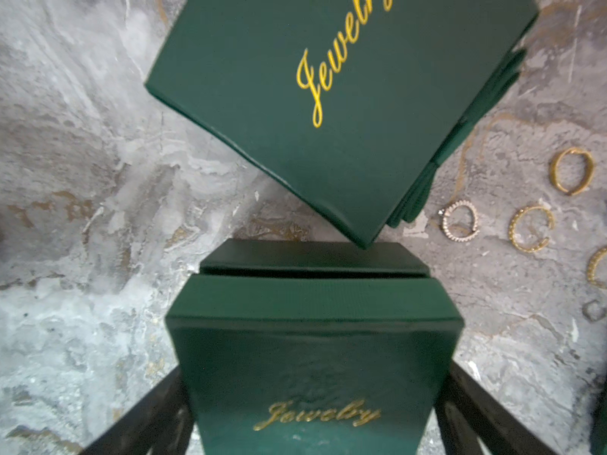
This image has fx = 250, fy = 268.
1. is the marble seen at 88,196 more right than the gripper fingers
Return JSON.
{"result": false}
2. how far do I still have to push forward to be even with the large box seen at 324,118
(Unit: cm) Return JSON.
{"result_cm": 2.1}
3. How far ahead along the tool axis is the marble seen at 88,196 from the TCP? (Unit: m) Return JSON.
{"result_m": 0.045}
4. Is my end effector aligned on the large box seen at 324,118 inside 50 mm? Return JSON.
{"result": false}
